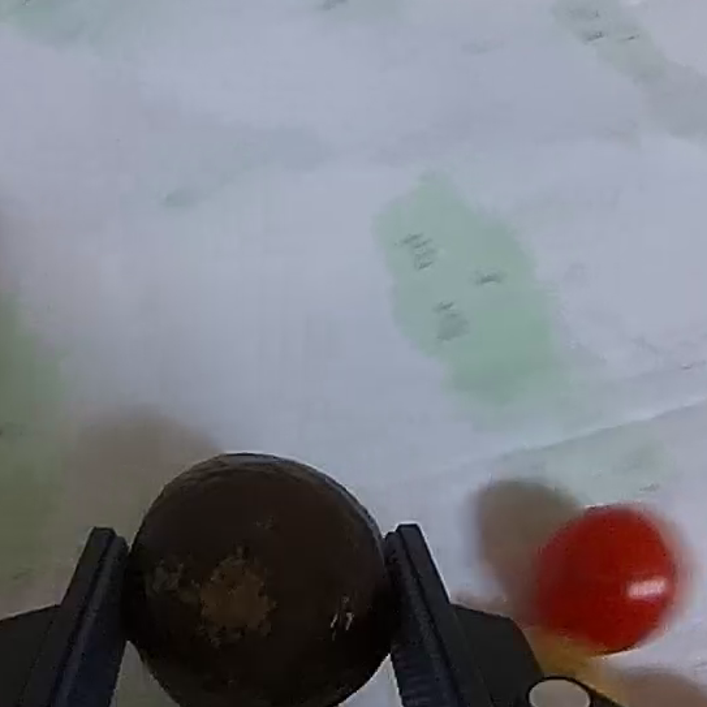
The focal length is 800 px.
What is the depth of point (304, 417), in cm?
16.8
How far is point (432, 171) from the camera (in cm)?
21.6
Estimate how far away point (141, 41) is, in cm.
24.6
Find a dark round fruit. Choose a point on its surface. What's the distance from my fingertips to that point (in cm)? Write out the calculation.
Where the fingertips would meet: pixel (254, 552), depth ≈ 13.1 cm
Dark round fruit: pixel (259, 609), depth ≈ 10.2 cm
Ahead = object depth − fingertip depth = 10.2 − 13.1 = -2.9 cm
Right of the fingertips ≈ 0.1 cm
Down from the fingertips ≈ 0.0 cm
Straight-line distance = √(ahead² + right² + down²) = √((-2.9)² + 0.1² + 0.0²) = 2.9 cm
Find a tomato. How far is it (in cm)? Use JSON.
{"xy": [606, 586], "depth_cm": 12.6}
